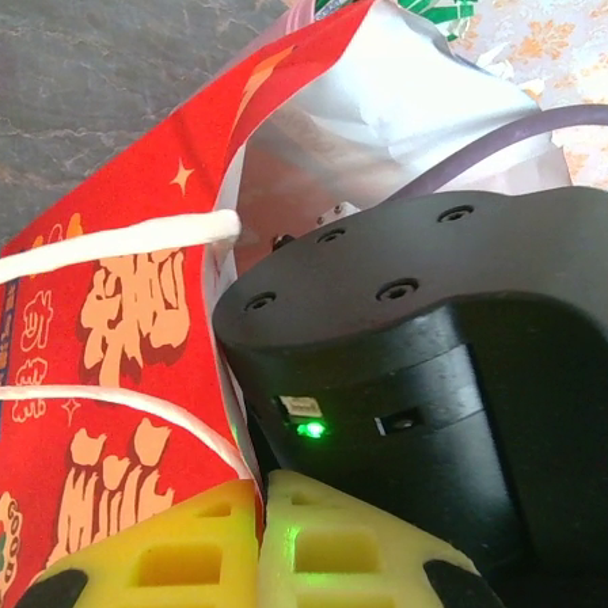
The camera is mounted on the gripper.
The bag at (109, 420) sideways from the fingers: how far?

5 cm to the left

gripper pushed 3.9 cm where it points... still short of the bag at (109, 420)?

Yes

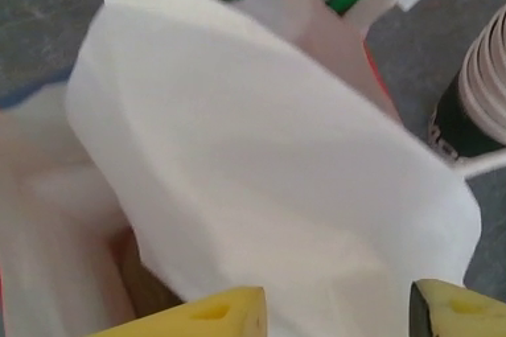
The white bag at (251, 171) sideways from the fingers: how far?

2 cm to the left

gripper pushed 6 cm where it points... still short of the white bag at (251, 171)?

No

